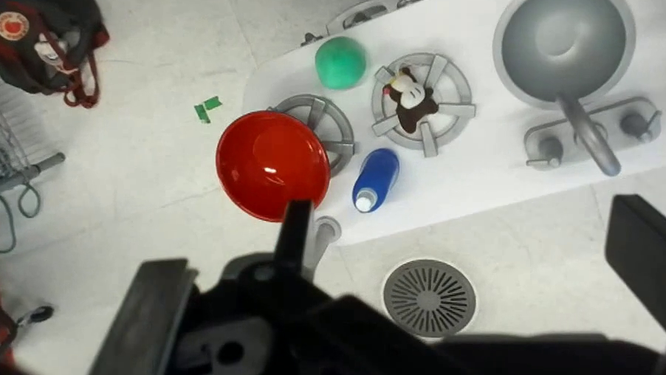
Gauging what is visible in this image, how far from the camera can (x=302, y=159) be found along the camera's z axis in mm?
770

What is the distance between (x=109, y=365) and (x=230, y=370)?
1.25 inches

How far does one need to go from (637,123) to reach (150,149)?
3.714ft

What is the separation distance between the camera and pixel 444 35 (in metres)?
0.677

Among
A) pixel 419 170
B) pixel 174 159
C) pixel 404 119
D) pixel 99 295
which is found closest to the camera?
pixel 404 119

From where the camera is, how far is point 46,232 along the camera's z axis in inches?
63.36

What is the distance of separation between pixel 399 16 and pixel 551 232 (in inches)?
28.89

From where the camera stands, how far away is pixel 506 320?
1.315 meters

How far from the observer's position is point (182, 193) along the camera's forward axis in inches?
56.31

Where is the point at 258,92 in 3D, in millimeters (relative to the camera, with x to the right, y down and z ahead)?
(-106, -136, 777)

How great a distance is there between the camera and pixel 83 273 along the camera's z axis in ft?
5.369

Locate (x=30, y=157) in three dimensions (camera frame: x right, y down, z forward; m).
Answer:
(-0.808, -0.082, 1.510)

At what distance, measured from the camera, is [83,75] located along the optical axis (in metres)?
1.363

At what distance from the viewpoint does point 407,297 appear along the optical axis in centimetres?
132.1

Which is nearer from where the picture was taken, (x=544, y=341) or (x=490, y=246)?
(x=544, y=341)

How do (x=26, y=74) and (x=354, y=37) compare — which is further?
(x=26, y=74)

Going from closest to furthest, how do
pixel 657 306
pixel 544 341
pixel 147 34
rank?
pixel 544 341 < pixel 657 306 < pixel 147 34

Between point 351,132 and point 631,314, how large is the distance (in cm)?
89.5

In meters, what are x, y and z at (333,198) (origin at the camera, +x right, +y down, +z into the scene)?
(0.002, 0.016, 0.811)

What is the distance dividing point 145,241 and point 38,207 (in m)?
0.331

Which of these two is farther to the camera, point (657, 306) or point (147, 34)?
point (147, 34)

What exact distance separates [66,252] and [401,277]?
978 mm

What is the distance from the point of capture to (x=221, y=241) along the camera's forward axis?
1457mm
